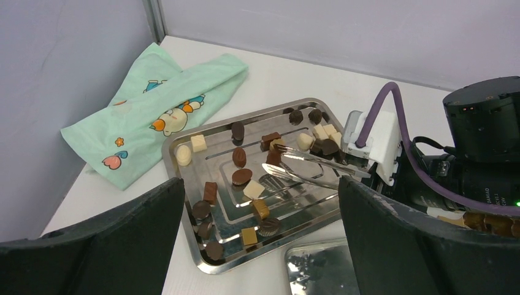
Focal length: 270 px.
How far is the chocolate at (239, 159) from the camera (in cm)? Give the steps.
Physical size ≈ 3.8 cm
Edges: (239, 147), (239, 168)
Size in pixels = 168 − 147 = 21 px
Depth = focal length × physical size / size in pixels = 270 × 3.8 / 21 = 48.9 cm
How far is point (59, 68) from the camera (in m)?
0.402
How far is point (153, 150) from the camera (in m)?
0.461
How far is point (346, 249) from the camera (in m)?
0.416
